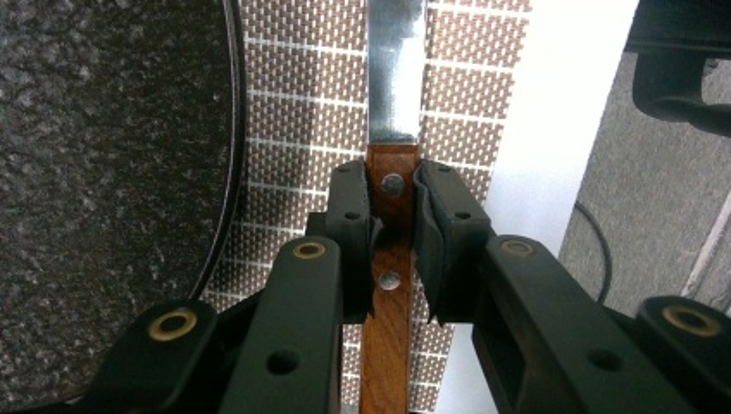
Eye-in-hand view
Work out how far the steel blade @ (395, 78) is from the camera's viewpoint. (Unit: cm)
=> 8.6 cm
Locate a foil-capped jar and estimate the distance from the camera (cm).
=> foil-capped jar not visible
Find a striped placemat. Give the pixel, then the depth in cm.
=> (293, 130), 9.9 cm
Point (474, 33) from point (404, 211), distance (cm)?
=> 4.5 cm
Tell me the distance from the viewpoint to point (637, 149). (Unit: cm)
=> 61.3 cm
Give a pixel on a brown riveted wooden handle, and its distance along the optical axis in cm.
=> (385, 344), 10.4 cm
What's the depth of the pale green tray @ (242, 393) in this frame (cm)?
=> not in this picture
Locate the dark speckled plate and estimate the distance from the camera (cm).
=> (104, 173), 9.7 cm
